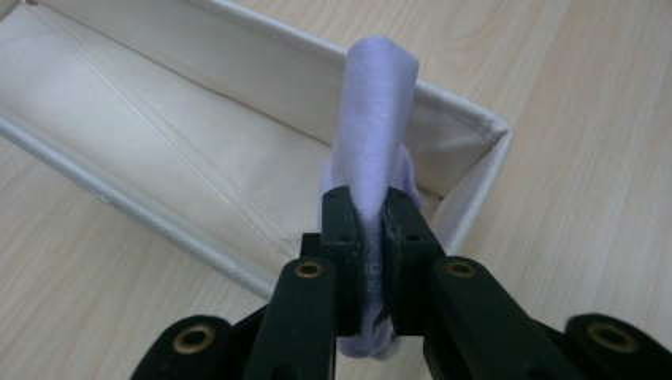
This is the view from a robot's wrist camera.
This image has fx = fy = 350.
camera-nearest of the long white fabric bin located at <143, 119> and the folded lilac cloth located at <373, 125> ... the folded lilac cloth
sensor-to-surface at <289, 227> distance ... 222 mm
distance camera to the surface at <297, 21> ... 282 mm
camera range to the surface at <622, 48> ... 257 mm
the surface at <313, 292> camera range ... 63 mm
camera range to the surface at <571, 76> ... 252 mm
